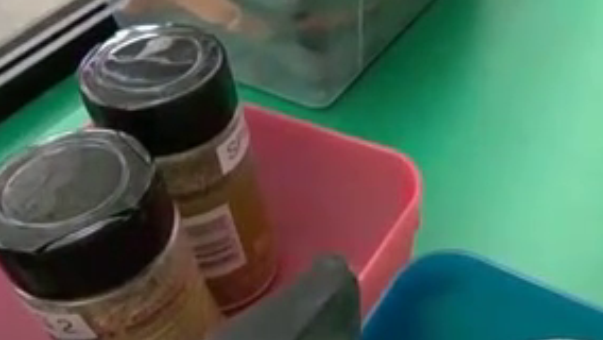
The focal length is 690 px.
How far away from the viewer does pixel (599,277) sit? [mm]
The depth is 272 mm.
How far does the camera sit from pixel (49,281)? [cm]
About 18.6 cm from the camera.
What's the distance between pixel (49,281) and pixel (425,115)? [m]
approx 0.222 m
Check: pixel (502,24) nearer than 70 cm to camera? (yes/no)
Yes.
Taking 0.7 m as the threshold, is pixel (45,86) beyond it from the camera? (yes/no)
No.
